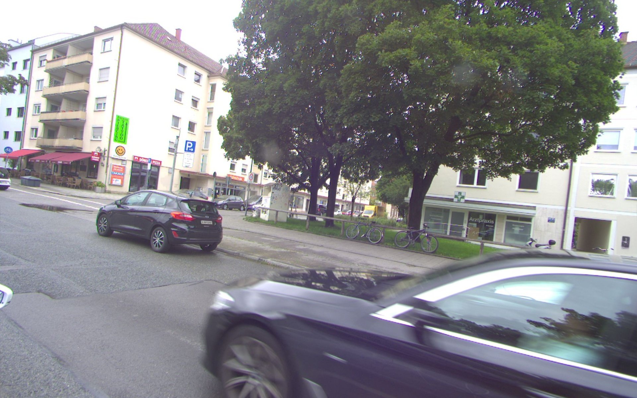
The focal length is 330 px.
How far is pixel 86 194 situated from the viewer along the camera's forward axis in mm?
26164

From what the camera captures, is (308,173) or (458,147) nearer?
(458,147)

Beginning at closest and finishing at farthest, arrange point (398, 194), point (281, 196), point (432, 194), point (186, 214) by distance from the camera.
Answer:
point (186, 214), point (281, 196), point (432, 194), point (398, 194)

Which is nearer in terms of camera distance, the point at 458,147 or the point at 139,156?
the point at 458,147

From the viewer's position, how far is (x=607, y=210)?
2168cm

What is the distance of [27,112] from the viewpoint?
39.3 meters

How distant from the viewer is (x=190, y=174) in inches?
1474

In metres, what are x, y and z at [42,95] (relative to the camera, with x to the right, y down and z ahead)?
(-31.72, -12.34, 37.44)

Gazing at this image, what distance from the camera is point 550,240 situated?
22637 millimetres

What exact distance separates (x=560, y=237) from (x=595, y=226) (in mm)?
5163

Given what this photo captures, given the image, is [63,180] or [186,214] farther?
[63,180]

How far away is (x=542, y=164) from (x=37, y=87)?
167ft

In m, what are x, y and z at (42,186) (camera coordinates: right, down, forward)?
(-23.76, -1.76, 28.05)

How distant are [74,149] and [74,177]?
2.66 metres

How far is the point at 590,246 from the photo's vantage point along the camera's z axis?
2607 cm

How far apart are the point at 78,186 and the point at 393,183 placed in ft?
125

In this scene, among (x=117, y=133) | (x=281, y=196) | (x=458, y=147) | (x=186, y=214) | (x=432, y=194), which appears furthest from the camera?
(x=117, y=133)

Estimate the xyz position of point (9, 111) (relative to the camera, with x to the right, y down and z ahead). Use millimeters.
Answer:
(-40346, -12042, 42482)

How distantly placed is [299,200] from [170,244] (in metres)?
49.7

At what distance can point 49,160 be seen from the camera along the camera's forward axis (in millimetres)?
31136

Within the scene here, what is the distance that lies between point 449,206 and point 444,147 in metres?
14.9

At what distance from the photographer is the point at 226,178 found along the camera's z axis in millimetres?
39982

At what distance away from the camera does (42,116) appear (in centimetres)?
3607
